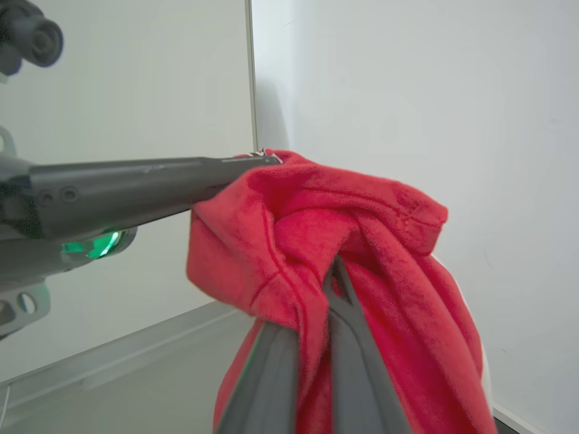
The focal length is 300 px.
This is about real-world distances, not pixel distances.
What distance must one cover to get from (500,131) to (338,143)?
14.45 inches

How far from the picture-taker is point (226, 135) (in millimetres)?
760

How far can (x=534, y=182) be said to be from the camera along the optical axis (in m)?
0.403

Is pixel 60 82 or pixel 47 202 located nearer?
pixel 47 202

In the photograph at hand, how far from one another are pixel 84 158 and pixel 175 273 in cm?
33.4

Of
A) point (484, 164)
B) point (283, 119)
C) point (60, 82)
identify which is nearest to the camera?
point (484, 164)

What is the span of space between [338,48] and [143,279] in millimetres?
714

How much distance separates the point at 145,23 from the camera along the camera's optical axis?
0.606 meters

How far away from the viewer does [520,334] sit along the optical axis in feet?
1.530

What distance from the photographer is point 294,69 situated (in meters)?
0.804

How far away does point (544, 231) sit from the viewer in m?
0.406

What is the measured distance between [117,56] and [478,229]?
0.755 metres

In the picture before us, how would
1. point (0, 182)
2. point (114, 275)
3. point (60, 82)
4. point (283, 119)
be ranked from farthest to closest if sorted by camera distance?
point (283, 119)
point (114, 275)
point (60, 82)
point (0, 182)

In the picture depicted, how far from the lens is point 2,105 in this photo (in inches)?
20.93

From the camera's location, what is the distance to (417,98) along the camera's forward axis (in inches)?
20.91

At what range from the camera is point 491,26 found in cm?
40.6

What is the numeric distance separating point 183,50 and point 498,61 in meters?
0.613

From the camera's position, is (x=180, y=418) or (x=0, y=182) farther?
(x=180, y=418)

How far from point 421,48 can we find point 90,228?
0.589 meters

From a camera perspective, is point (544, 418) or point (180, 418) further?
point (180, 418)

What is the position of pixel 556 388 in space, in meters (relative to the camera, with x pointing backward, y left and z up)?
(-0.435, -0.445, -0.289)

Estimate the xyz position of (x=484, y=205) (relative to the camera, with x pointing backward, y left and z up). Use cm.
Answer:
(-47.1, -33.2, 2.0)

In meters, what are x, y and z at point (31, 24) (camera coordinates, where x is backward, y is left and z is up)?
(-0.104, 0.089, 0.066)
